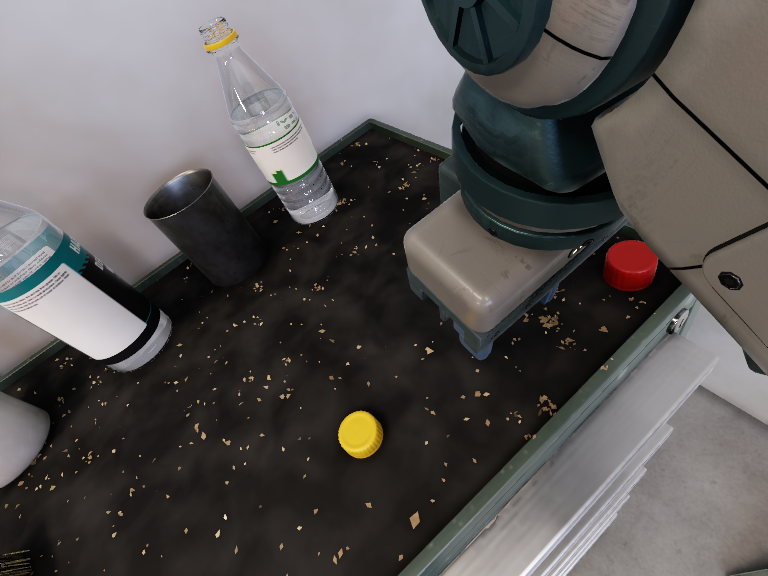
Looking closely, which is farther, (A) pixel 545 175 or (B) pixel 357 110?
(B) pixel 357 110

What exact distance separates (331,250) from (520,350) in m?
0.232

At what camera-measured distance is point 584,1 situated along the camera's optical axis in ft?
0.209

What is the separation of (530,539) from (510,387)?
3.74 inches

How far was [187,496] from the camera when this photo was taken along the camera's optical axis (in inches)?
12.37

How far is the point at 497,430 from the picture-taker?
27.3 cm

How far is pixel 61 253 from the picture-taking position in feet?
1.105

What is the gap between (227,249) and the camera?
0.424 meters

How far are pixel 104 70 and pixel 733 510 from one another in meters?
1.414

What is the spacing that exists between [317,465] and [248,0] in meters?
0.472

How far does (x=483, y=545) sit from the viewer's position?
0.263 m

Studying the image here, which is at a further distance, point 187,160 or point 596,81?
point 187,160

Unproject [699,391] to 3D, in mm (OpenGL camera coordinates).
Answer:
(866, -284, -1101)

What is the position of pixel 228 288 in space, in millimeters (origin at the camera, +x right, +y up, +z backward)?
(-178, -1, -459)

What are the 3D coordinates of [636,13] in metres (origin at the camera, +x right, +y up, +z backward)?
(0.040, 0.044, -0.064)

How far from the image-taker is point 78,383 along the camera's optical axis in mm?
437

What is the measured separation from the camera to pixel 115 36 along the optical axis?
0.385 m

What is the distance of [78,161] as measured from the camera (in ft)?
1.364

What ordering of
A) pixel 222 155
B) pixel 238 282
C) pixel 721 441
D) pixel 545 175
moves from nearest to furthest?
pixel 545 175, pixel 238 282, pixel 222 155, pixel 721 441

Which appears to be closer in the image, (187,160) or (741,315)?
(741,315)

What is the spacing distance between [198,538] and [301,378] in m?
0.134

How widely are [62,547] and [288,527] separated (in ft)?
0.657

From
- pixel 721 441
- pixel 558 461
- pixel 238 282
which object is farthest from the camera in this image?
pixel 721 441
